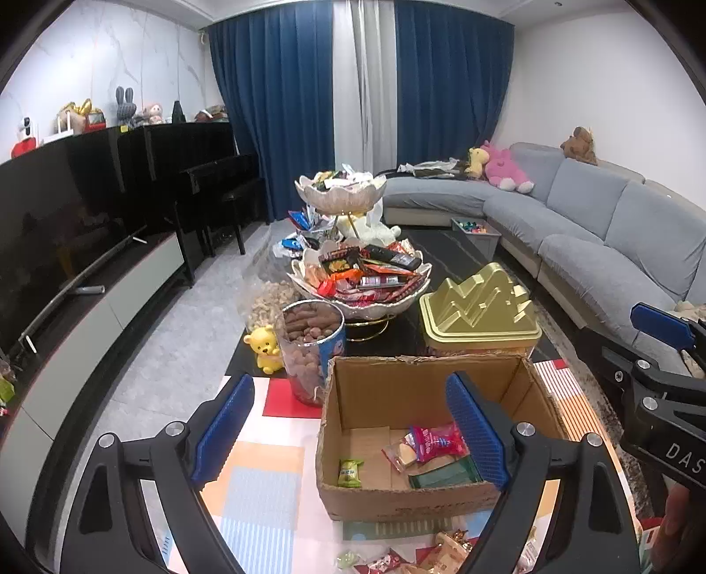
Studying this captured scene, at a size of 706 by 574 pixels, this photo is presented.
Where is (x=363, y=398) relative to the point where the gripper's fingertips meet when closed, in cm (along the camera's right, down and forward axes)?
(1.7, 8.5, 18.4)

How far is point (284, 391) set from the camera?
426 mm

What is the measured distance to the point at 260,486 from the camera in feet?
0.940

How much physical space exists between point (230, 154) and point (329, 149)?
990 mm

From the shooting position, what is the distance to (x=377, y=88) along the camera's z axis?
1.914m

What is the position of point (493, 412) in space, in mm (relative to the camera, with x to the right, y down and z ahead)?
(50, 39, 80)

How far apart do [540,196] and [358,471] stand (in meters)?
2.284

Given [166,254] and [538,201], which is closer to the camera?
[166,254]

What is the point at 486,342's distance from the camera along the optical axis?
364 mm

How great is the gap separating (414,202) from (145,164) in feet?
5.797

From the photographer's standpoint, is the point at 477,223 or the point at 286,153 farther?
the point at 286,153

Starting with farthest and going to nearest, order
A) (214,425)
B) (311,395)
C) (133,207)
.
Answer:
(133,207) > (311,395) > (214,425)

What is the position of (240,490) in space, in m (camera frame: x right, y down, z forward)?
(-0.148, 0.256, 0.278)

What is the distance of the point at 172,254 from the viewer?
4.322 ft

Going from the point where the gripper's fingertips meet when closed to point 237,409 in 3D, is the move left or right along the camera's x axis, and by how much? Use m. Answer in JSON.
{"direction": "left", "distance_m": 0.043}

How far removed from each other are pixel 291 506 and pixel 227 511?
0.090m

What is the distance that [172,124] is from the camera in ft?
4.044

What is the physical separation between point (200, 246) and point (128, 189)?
2.608ft

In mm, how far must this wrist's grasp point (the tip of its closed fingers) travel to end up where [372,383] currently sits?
180

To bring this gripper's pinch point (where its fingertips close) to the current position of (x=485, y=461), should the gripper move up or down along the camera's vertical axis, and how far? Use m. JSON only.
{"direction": "down", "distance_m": 0.018}

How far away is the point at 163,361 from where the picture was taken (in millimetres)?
1015

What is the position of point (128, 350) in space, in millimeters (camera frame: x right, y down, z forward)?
(-1105, 250, 1005)

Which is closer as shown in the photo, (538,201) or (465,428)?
(465,428)

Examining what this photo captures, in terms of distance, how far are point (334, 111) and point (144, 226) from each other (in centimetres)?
183.4

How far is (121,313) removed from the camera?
0.910 metres

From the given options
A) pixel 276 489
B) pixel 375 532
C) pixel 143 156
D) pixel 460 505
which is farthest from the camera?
pixel 143 156

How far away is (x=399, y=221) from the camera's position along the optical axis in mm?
1832
